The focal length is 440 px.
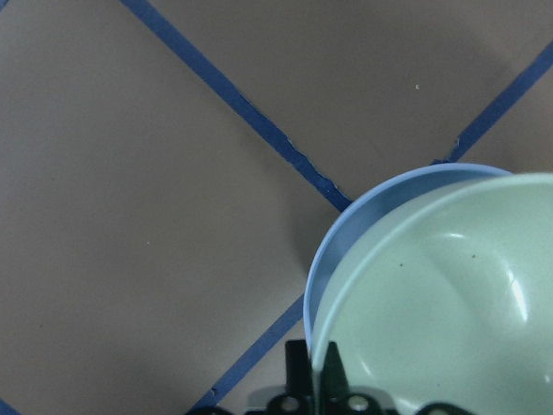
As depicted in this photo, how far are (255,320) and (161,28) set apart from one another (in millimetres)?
175

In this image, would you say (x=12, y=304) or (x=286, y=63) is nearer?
(x=286, y=63)

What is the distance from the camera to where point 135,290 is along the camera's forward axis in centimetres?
26.2

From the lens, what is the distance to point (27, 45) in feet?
0.78

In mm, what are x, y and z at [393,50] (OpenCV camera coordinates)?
(64, -86, 239)

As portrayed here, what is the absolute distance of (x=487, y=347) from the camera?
0.613 ft

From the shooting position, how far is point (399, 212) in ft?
0.57

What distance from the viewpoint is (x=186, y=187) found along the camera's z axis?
0.825 ft

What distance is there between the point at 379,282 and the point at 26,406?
0.24 m

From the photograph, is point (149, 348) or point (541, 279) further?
point (149, 348)

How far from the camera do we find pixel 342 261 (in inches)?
7.39

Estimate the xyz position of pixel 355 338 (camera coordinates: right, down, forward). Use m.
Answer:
(0.034, 0.056, 0.188)

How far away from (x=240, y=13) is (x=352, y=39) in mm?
62

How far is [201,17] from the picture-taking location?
236 mm

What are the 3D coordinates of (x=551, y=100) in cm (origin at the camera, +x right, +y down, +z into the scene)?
(15.4, -6.0, 24.4)

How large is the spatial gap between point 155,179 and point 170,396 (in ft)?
0.45

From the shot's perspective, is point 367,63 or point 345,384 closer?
point 345,384

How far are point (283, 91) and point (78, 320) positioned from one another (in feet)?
0.60

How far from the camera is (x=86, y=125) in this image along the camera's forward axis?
0.24 m

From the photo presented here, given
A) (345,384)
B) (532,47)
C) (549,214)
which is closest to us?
(345,384)

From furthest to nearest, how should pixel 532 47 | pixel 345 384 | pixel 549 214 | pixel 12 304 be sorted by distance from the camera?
pixel 12 304 → pixel 532 47 → pixel 549 214 → pixel 345 384

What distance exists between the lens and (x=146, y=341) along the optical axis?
268 mm

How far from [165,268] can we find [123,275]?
0.084 ft
